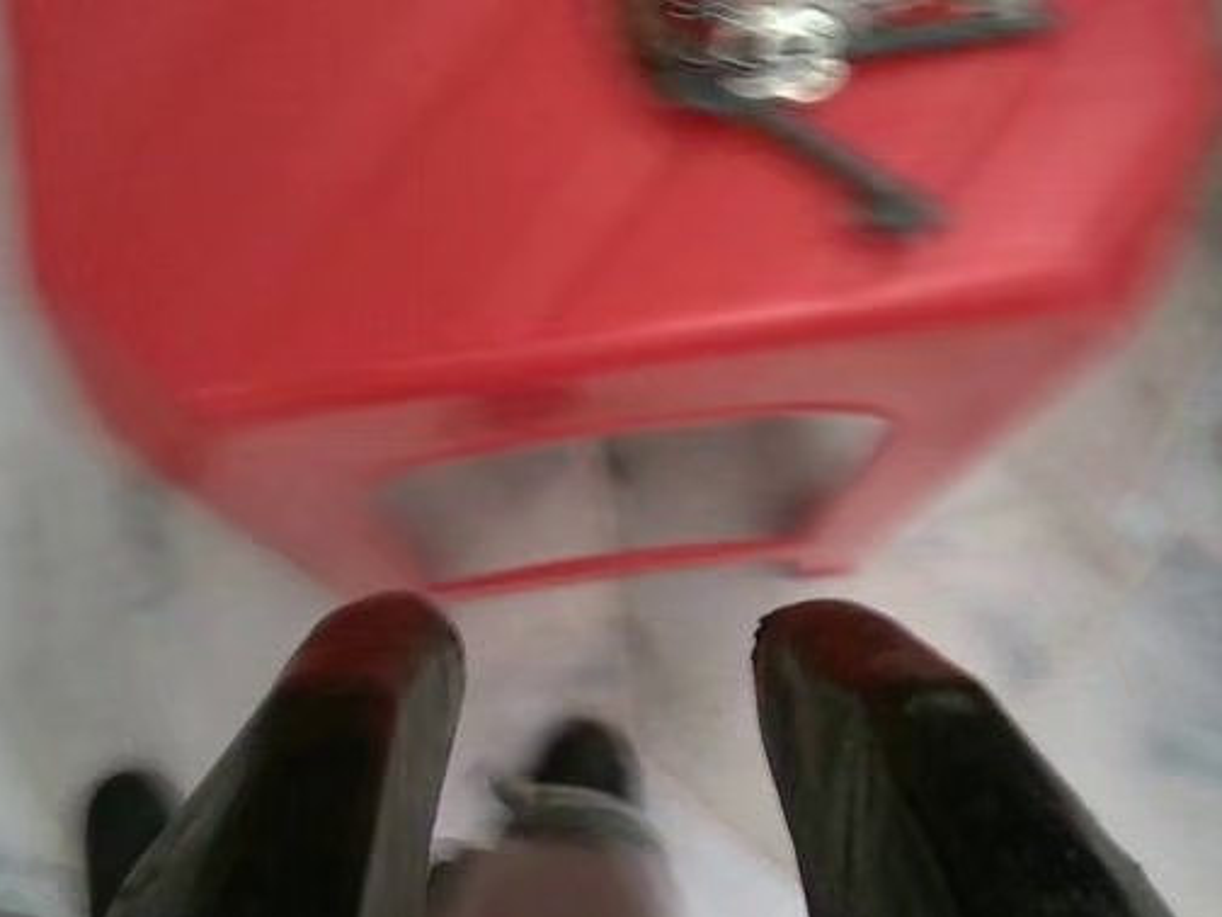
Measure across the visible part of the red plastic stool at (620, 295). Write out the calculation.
Real span: about 23.5 cm
Opposite edges: (44, 295), (1138, 295)
Apparent span = 1138 - 44 = 1094 px
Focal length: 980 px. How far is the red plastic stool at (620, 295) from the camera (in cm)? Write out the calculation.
Depth = focal length * real span / apparent span = 980 * 23.5 / 1094 = 21.1 cm
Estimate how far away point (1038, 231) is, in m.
0.20
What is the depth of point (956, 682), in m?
0.07
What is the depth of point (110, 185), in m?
0.21
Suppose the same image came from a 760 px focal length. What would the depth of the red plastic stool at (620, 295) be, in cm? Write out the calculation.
Depth = focal length * real span / apparent span = 760 * 23.5 / 1094 = 16.3 cm
